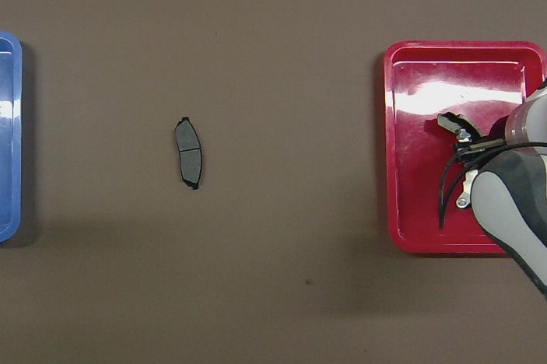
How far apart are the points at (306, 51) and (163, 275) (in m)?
0.430
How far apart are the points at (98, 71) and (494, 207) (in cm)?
61.0
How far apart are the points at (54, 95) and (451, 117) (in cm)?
63.7
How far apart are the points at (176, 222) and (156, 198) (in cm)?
4.9
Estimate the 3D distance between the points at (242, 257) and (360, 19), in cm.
43.5
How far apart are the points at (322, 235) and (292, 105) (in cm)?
21.4
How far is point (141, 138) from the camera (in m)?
0.856
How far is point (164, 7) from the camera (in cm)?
88.6
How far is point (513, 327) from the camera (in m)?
0.819
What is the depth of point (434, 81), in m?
0.872
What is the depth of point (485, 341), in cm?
81.8
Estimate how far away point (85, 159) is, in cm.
85.6
